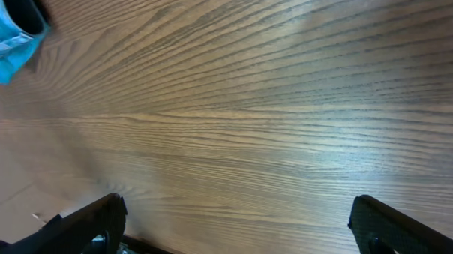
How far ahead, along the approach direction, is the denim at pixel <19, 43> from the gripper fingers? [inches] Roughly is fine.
Something like 11 in.
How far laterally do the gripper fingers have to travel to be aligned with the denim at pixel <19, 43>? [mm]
Roughly 319 mm left.
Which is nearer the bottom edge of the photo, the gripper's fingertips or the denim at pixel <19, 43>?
The gripper's fingertips are closer to the bottom edge than the denim at pixel <19, 43>.
